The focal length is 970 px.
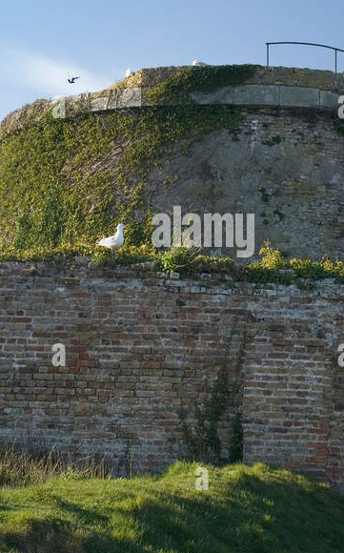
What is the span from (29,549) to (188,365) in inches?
206

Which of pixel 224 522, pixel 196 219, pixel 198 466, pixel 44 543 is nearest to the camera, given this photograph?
pixel 44 543

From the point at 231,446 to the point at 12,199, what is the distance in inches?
392

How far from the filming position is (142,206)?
1771 centimetres

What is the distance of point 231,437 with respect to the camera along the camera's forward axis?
39.2 feet

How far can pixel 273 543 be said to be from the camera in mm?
9045

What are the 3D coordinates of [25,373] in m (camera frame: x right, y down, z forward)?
(-1.83, 1.21, 12.24)

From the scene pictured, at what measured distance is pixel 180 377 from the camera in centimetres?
1203

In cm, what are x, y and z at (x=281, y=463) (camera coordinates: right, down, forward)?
(132, 226, 1171)

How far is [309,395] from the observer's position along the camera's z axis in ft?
38.5

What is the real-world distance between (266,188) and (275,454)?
671cm

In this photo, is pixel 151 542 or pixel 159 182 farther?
pixel 159 182

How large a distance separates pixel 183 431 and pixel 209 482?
1.84 metres

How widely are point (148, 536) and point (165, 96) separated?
11.3 meters

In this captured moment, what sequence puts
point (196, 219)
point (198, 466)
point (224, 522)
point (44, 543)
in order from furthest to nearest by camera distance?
1. point (196, 219)
2. point (198, 466)
3. point (224, 522)
4. point (44, 543)

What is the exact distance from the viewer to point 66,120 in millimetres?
19515

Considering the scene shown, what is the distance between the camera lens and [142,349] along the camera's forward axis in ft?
39.7

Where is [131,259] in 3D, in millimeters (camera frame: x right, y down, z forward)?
(-514, -211, 12312)

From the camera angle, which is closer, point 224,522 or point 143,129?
point 224,522

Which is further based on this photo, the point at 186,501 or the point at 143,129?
the point at 143,129

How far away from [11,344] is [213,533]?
4.58 m

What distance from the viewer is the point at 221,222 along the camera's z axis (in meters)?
17.4

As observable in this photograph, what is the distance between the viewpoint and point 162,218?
56.7 ft
